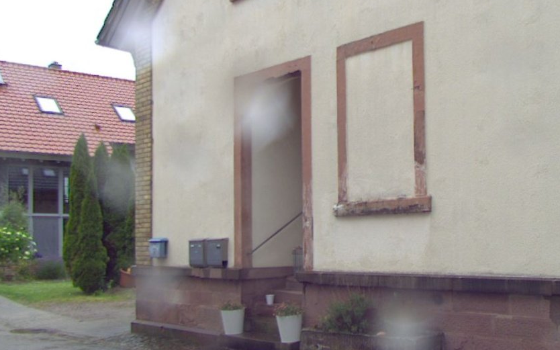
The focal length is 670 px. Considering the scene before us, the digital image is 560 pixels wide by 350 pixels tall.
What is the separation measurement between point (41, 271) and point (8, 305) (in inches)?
275

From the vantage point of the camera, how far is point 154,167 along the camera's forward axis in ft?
38.2

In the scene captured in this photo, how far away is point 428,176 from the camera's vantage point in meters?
7.30

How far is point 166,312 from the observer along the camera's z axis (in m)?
11.1

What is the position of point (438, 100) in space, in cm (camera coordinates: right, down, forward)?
(174, -78, 726)

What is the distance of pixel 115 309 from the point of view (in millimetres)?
15783

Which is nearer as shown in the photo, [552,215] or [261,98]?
[552,215]

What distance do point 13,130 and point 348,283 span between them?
78.9 ft

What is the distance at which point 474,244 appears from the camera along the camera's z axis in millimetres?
6812

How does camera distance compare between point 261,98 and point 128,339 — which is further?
point 128,339

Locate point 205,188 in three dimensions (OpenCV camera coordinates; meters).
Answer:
(-1.15, 0.21, 10.50)

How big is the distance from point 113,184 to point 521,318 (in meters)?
15.4

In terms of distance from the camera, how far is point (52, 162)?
2906 cm

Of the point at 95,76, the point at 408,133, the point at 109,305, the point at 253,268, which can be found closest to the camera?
the point at 408,133

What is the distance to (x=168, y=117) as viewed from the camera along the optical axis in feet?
37.5

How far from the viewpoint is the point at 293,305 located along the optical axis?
334 inches

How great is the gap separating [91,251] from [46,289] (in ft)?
8.19

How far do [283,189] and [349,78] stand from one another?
102 inches

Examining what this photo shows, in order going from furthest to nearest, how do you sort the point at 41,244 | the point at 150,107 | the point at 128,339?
the point at 41,244, the point at 150,107, the point at 128,339

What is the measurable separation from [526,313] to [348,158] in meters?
2.87

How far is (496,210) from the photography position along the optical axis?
6.61 m

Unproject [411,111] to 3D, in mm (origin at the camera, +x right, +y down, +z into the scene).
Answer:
(1504, -697, 7572)

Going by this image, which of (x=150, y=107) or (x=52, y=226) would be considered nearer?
(x=150, y=107)
